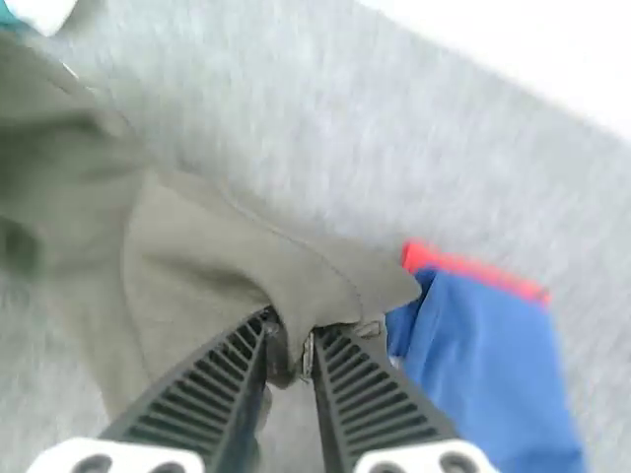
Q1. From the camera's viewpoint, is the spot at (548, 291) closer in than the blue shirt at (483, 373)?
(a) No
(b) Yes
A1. (a) No

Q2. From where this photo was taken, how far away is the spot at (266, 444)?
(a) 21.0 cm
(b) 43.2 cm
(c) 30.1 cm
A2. (c) 30.1 cm

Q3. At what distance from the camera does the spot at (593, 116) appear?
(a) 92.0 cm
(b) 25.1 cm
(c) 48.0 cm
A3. (c) 48.0 cm

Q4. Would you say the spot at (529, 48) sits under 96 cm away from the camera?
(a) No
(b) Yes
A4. (b) Yes

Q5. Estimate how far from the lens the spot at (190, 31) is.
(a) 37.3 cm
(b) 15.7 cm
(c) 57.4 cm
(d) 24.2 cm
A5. (a) 37.3 cm

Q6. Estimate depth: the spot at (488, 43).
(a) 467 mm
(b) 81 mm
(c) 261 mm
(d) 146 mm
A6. (a) 467 mm

